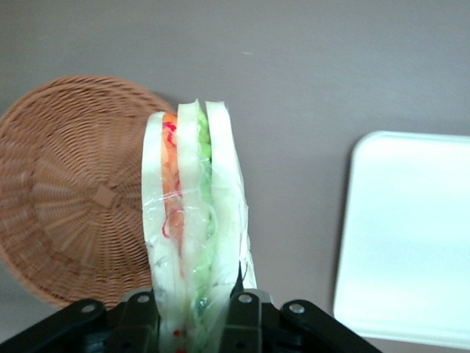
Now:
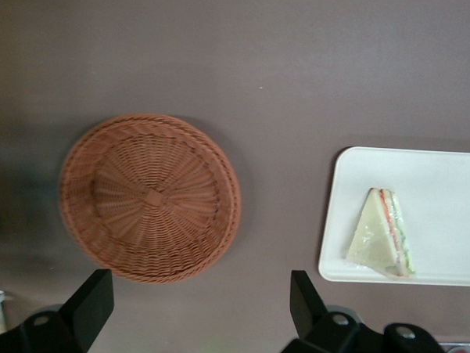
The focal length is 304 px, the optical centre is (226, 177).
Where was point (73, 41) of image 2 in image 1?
[21, 1]
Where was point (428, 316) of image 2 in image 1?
out of view
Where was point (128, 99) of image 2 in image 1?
[81, 69]
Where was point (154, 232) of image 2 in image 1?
[105, 246]
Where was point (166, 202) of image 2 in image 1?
[120, 203]
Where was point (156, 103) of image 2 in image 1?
[115, 75]
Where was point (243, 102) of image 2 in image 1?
[223, 71]
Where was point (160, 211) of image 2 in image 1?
[112, 216]
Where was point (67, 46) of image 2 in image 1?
[13, 6]
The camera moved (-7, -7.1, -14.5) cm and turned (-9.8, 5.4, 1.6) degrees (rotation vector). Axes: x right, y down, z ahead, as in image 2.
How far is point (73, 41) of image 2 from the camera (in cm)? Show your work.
Match in image 1: (21, 1)
Lens distortion: small
With the camera's turn undone = (21, 1) rotated by (9.8, -5.4, -1.6) degrees = (-63, -88)
Disparity in x = -63 - 73 = -136 px
Pixels from centre = -63 - 226 = -289 px
Depth = (focal length * move right - pixels from centre * move ahead) / disparity = (304 * (-7) - (-289) * (-14.5)) / (-136) = (-2128 - 4190.5) / (-136) = -6318.5 / (-136) = 46.5 cm
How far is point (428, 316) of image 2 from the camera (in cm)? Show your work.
Match in image 1: out of view, so can't triangulate
Depth by eye ~ 62.3 cm
